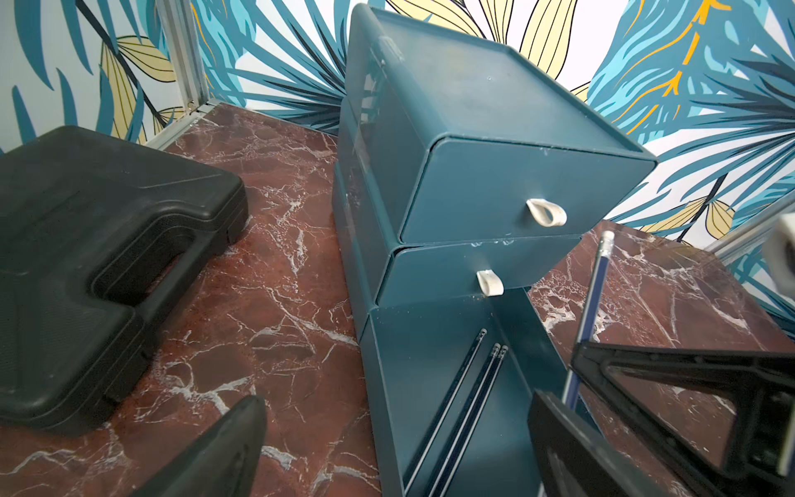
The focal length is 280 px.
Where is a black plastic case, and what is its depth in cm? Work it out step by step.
Pixel: (109, 206)
Endpoints: (124, 141), (124, 397)
Apparent size = 397 - 141 = 256 px
Actual size ≈ 23.6 cm
Depth = focal length · actual size / apparent size = 280 · 23.6 / 256 = 25.8 cm
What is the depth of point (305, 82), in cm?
50.3
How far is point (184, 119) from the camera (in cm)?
47.2
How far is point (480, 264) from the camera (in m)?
0.23
